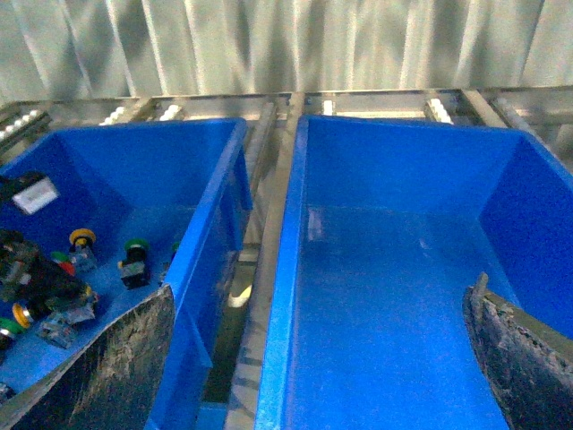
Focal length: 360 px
<question>Depth comparison between the point at <150, 256> and the point at <423, 365>: which is farther?</question>
<answer>the point at <150, 256></answer>
<question>How far is the point at <139, 322> from where the picture was taken? Round it. Write numbers in words.</question>
<answer>eight centimetres</answer>
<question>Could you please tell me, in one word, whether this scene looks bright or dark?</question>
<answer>Bright</answer>
<question>For this image, is the deep blue box at <394, 296> less than 21 centimetres away from the camera? True or false?</question>
<answer>false</answer>
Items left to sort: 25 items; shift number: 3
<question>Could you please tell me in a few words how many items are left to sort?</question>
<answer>25 items</answer>
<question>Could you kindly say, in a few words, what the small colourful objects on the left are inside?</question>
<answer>The left blue bin</answer>
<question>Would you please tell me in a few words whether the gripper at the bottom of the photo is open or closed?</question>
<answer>It is open</answer>
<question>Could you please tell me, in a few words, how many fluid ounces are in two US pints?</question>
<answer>32 US fluid ounces</answer>
